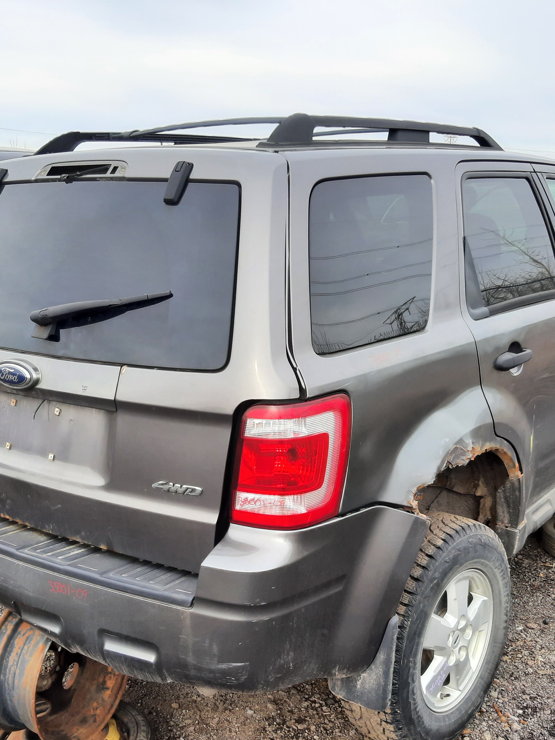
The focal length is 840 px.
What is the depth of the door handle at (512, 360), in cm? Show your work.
Edge pixels: (493, 367), (532, 350)
Actual size ≈ 11.8 cm
Size in the image = sqrt((532 - 493)^2 + (367 - 350)^2) = 43 px
Distance from the camera = focal length * actual size / size in the image = 840 * 11.8 / 43 = 230.5 cm
